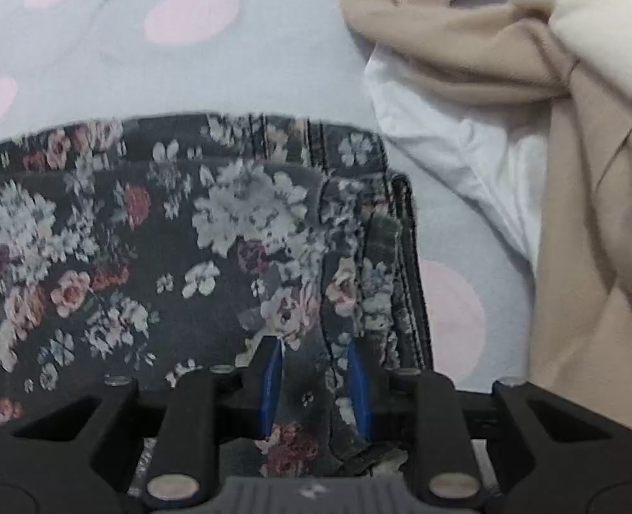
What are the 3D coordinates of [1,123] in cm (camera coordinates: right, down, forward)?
(-23.1, -9.5, 28.7)

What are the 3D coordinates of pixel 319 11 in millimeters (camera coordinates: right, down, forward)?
(2, -166, 295)

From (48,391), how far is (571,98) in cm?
27.0

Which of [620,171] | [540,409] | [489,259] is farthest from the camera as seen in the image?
[489,259]

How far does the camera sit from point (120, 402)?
0.080 m

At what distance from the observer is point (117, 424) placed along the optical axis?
0.246 ft

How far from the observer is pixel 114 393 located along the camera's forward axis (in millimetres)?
84

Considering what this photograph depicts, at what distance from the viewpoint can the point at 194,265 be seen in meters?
0.199

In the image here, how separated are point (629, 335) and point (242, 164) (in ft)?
0.579

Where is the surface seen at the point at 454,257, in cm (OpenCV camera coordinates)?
(6.7, 0.0, 22.6)

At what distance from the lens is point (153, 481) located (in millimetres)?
58

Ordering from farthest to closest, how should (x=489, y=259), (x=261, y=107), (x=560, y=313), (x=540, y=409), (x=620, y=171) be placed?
(x=261, y=107), (x=489, y=259), (x=560, y=313), (x=620, y=171), (x=540, y=409)

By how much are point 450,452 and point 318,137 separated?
17.5 cm

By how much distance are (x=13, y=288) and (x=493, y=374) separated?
23.6 centimetres

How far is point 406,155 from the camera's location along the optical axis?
0.811ft

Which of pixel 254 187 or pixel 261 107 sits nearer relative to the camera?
pixel 254 187

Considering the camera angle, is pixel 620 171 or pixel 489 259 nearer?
pixel 620 171

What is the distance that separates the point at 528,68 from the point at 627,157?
0.071 m

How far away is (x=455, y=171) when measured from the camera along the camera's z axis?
23.0 centimetres

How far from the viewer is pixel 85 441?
0.214ft

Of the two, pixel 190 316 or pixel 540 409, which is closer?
pixel 540 409

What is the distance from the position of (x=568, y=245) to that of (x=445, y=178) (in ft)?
0.269

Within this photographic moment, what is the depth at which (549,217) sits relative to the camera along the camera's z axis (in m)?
0.180
